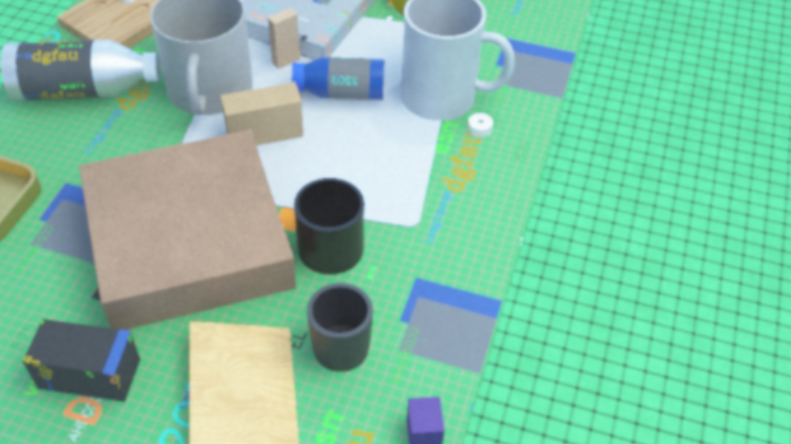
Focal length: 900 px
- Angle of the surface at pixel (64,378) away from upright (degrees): 0
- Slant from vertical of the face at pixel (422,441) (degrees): 0
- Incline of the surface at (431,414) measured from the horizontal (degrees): 0
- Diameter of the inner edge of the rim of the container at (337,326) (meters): 0.05
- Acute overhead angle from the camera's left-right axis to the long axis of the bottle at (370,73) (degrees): 1
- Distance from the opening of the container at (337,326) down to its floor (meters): 0.06
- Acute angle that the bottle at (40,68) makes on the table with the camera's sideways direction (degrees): 5
